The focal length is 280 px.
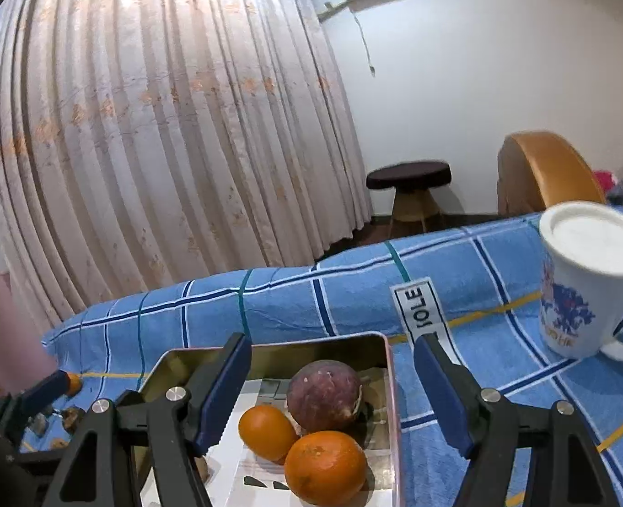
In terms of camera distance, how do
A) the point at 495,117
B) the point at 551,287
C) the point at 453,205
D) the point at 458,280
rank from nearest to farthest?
the point at 551,287
the point at 458,280
the point at 495,117
the point at 453,205

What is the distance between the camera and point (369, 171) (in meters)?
2.38

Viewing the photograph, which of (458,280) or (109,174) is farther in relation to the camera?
(109,174)

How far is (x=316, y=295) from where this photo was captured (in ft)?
0.81

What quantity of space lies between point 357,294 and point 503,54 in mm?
2353

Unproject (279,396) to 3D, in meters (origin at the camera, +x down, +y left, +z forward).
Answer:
(0.116, 0.027, 0.207)

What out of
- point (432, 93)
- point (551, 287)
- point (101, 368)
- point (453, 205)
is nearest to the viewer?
point (551, 287)

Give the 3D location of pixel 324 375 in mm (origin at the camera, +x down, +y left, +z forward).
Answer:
(74, -7, 160)

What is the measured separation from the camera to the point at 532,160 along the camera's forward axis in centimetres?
78.5

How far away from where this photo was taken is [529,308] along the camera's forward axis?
19.3 cm

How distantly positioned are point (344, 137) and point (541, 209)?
5.524 feet

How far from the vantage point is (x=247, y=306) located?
0.845ft

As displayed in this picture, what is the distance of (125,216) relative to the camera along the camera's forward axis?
37.11 inches

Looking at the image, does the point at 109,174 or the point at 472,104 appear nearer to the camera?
the point at 109,174

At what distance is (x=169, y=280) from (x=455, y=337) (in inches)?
46.53

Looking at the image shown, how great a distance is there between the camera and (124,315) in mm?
305

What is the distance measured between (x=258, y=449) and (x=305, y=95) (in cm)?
203.8

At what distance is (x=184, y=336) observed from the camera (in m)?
0.27

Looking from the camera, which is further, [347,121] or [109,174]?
[347,121]

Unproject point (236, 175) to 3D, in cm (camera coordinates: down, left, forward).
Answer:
(-38.5, 37.6, 132.4)

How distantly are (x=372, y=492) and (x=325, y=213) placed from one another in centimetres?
195.2

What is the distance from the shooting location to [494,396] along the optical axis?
0.205 ft

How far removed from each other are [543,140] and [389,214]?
5.510 ft
